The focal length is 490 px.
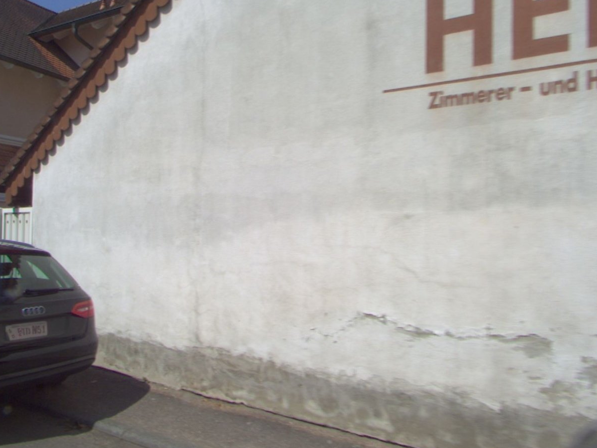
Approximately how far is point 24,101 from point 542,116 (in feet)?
37.1

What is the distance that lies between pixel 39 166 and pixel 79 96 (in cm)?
114

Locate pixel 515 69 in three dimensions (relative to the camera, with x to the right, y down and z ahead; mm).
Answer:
(1407, -971, 3334)

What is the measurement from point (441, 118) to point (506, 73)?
18.8 inches

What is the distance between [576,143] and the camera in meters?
3.17

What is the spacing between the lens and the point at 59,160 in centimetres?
581

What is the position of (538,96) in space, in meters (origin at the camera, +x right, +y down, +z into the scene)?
(1.53, -0.79, 3.27)

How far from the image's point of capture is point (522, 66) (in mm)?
3313

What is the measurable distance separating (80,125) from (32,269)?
1.69m

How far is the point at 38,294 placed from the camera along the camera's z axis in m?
3.95

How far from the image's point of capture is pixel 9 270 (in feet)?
15.3

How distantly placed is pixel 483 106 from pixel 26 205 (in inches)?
236

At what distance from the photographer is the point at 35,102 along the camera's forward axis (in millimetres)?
11303

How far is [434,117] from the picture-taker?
11.8ft

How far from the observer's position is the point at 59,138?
571 centimetres

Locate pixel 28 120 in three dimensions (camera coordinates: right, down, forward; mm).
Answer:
(-6353, -2336, 11117)

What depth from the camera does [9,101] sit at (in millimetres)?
10721
